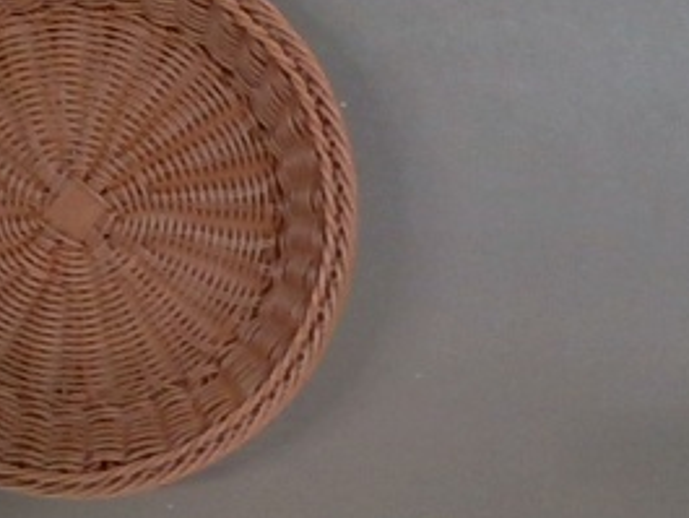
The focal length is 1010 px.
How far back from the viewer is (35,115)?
529 mm

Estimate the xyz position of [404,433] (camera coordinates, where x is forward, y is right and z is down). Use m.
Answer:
(0.581, 0.032, 0.099)

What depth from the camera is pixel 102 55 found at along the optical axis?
0.527 m

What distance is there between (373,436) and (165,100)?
0.221m

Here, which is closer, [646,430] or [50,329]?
[50,329]

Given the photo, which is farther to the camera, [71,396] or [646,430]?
[646,430]

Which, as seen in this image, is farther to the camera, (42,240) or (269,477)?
(269,477)

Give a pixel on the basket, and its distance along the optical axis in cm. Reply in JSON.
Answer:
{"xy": [74, 201], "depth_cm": 53.6}

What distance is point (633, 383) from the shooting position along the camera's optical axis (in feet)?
1.928

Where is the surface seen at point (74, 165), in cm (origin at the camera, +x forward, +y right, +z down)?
(53.4, -14.7, -5.1)

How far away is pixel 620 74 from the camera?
1.860 feet

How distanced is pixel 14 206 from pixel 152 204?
7.6 centimetres

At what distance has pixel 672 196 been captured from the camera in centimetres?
57.7

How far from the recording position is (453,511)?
588mm

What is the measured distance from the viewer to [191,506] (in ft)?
1.888

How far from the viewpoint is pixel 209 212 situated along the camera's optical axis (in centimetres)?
54.2

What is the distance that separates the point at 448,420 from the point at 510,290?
81 millimetres

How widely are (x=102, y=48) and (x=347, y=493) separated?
0.284m
